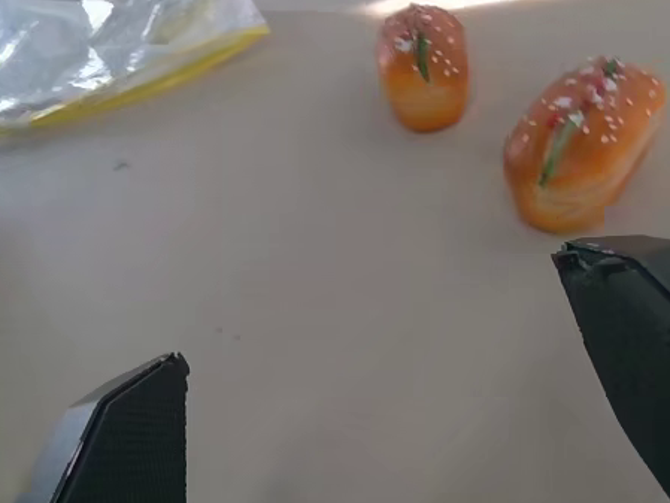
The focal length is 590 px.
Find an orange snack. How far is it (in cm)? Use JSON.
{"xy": [423, 42], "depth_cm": 27.1}
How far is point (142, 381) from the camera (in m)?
0.09
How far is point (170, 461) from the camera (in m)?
0.09
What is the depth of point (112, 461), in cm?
7.7
